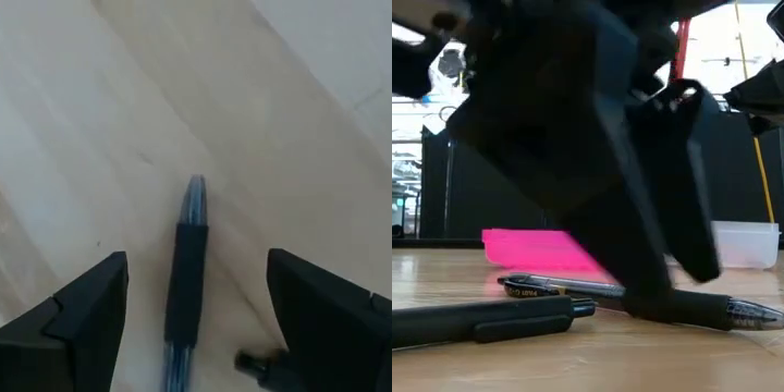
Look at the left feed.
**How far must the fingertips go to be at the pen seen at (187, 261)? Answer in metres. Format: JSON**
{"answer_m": 0.005}

